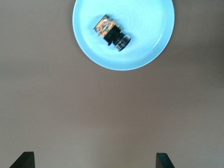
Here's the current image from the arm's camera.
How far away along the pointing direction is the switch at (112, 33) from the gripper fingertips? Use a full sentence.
The forward offset of the switch at (112, 33) from the gripper's fingertips along the approach axis is 22.4 cm.
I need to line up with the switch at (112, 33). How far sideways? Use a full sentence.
For the fingers to line up with the switch at (112, 33), the hand should shift 1.7 cm to the right.
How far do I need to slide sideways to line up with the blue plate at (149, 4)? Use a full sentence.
Measured left/right from the fingertips, the blue plate at (149, 4) sits 8.5 cm to the right.
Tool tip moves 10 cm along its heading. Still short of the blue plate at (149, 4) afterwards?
Yes.
